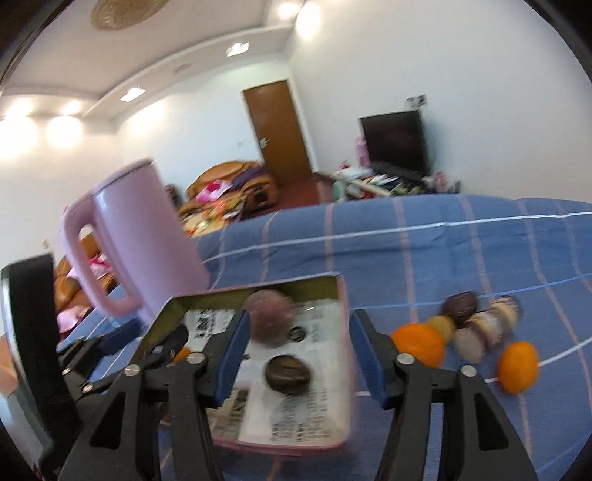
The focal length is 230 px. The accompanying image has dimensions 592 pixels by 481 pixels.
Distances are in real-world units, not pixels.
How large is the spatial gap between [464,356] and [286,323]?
15.3 centimetres

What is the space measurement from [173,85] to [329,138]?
10.180 feet

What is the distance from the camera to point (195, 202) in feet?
9.92

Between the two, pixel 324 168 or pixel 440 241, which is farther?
pixel 324 168

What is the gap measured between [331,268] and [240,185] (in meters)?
3.24

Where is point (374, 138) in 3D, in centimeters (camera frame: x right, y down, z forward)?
(63.1, -95.4, 162.2)

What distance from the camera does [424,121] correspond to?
3.843 feet

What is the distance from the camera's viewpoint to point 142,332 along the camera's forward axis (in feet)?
0.86

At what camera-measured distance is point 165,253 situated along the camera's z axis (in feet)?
0.86

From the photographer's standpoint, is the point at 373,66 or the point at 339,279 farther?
the point at 373,66

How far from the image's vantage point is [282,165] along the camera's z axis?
156.62 inches

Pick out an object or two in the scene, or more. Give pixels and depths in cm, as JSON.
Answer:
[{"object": "brown fruit", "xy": [461, 307], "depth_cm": 14.8}]

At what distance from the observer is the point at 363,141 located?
74.94 inches

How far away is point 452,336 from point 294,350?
0.14 meters

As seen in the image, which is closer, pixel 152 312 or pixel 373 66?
pixel 152 312

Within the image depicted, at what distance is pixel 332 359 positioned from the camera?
173 mm

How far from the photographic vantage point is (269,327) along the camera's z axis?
0.18 m

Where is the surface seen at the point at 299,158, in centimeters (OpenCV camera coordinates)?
(1.8, -179.5, 399.5)
